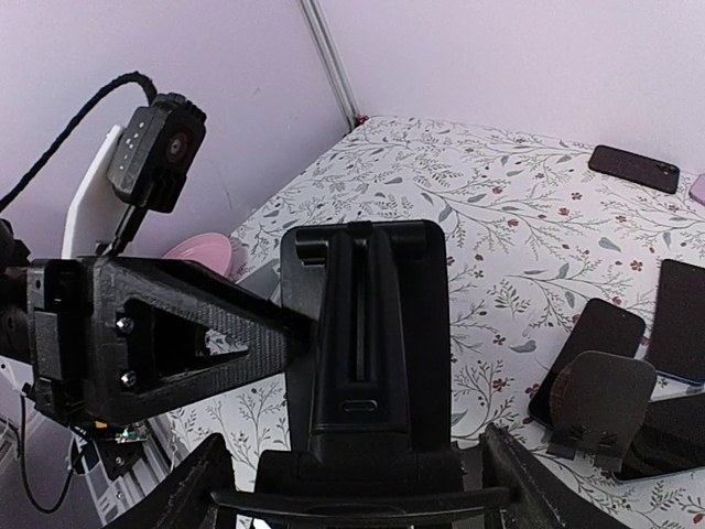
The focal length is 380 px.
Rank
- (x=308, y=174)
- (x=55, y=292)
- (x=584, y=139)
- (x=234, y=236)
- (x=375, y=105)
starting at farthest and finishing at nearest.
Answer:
(x=375, y=105), (x=308, y=174), (x=234, y=236), (x=584, y=139), (x=55, y=292)

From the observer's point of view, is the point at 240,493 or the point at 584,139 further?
the point at 584,139

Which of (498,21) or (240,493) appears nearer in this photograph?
(240,493)

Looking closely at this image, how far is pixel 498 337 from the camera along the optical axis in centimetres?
36.0

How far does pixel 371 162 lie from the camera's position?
0.674m

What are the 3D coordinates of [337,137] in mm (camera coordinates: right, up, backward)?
(-40, 300, -870)

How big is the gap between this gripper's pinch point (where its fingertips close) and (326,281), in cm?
5.5

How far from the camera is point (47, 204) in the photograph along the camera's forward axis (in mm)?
471

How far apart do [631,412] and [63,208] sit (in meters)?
0.775

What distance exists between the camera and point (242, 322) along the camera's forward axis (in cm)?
12.6

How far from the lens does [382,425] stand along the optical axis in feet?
0.277

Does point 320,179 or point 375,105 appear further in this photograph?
point 375,105

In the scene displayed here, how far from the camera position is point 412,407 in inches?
5.73

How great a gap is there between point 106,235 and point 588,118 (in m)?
0.632

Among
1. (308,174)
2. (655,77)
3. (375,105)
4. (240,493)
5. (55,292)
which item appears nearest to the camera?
(240,493)

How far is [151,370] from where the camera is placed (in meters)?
0.129

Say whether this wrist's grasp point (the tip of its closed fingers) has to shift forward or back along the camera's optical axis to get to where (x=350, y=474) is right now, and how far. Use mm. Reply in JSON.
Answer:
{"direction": "back", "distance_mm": 18}

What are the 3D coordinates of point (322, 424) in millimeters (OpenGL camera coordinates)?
(-8, -39, -85)

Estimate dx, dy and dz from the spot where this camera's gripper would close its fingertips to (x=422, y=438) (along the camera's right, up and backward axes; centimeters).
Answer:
(2.7, -2.2, -5.1)

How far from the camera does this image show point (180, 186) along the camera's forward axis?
170 millimetres

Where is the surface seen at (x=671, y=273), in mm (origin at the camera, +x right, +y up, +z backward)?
(352, -13, -313)

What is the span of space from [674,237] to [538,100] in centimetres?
31.5

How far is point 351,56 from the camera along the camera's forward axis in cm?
73.3

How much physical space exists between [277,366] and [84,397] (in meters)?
0.085

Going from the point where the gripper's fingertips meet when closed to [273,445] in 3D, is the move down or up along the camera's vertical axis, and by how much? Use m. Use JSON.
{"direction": "down", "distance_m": 0.139}

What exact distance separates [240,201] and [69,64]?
0.435 m
